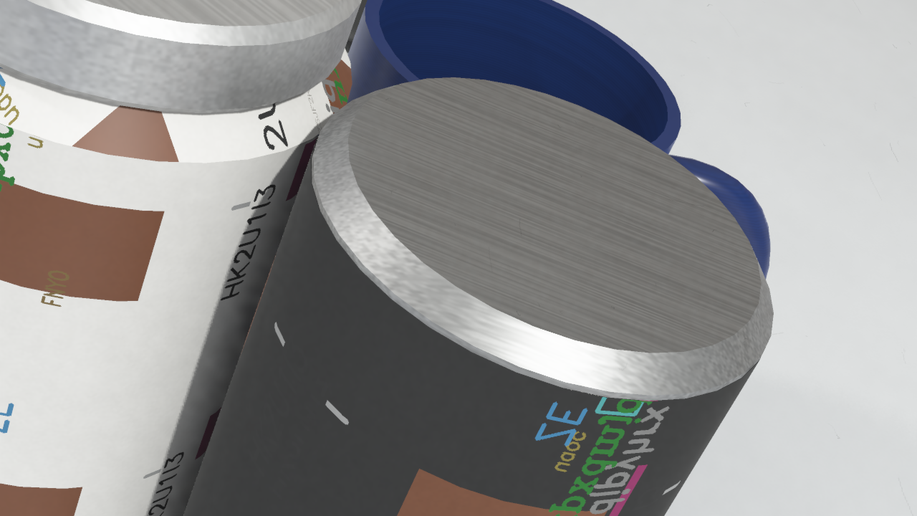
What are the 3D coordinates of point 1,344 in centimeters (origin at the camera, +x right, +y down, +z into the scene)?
(-7.0, 1.3, 23.2)

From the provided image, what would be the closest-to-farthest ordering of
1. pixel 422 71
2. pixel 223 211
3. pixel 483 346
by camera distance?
pixel 483 346 → pixel 223 211 → pixel 422 71

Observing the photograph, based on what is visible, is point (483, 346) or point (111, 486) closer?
point (483, 346)

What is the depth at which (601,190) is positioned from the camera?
9.14 inches

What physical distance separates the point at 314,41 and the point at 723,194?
128 millimetres

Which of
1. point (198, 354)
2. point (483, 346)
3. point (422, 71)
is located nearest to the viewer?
point (483, 346)

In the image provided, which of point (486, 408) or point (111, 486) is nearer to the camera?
point (486, 408)

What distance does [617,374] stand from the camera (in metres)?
0.20

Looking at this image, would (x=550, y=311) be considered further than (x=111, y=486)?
No

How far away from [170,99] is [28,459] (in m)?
0.07

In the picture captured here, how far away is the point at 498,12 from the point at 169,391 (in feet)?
0.43

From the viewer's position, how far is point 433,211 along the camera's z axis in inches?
8.30

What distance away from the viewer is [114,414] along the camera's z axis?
0.25 metres

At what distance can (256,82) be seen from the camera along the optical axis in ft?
0.72

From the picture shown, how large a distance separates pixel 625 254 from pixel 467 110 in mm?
37

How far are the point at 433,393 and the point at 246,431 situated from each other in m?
0.04

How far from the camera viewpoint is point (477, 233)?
210 mm

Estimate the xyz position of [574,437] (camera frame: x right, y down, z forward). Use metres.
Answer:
(0.016, 0.024, 0.203)

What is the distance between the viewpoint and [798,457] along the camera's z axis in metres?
0.39

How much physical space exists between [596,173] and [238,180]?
0.06 m

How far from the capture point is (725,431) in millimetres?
386

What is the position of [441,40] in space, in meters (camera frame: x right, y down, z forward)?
(-0.004, -0.049, 0.340)

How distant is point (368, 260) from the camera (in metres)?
0.20
